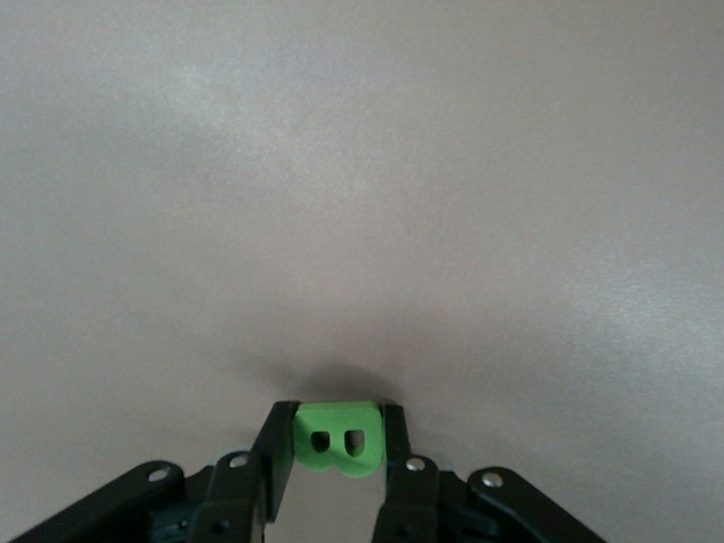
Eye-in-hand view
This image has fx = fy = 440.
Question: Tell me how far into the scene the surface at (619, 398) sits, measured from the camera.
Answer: 6.0 inches

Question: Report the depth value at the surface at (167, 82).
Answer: 5.9 inches

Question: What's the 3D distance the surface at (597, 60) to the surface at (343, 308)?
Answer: 4.7 inches

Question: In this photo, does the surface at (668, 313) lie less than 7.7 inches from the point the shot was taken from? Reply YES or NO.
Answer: YES

